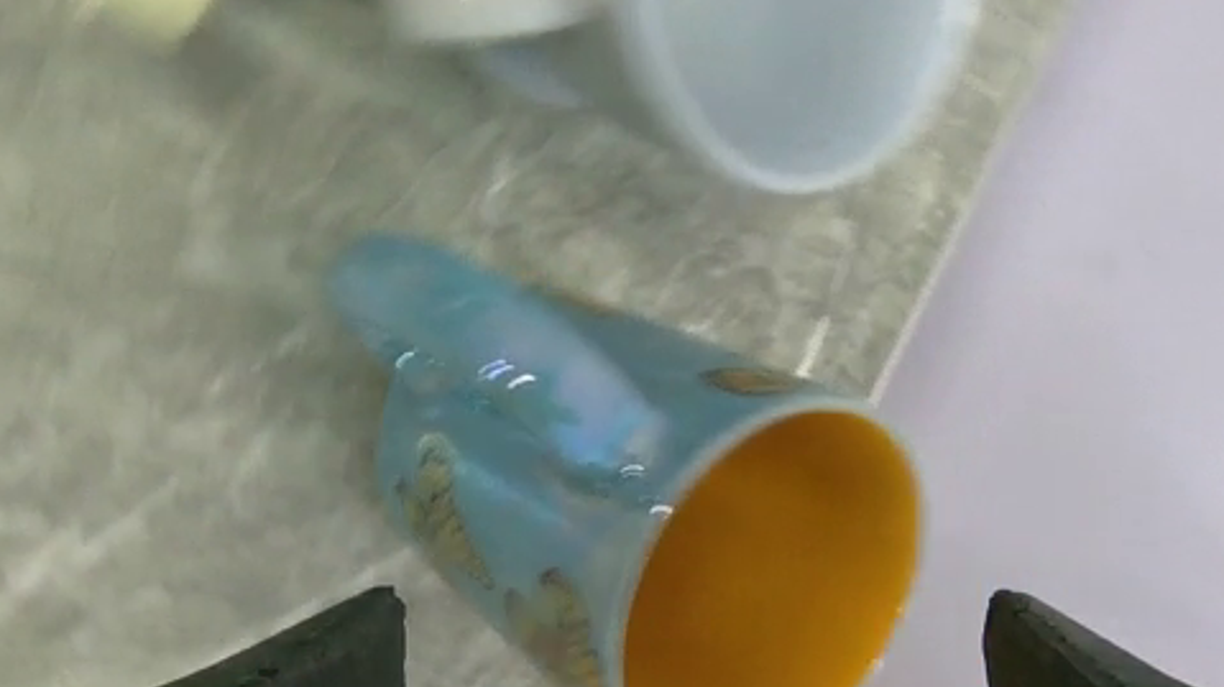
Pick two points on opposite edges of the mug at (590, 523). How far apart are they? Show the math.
Real size: about 13.1 cm
Endpoints: (379, 445), (889, 634)
Apparent size = sqrt((889 - 379)^2 + (634 - 445)^2) = 544 px
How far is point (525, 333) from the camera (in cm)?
17.6
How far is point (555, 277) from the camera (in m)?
0.274
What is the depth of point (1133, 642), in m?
0.340
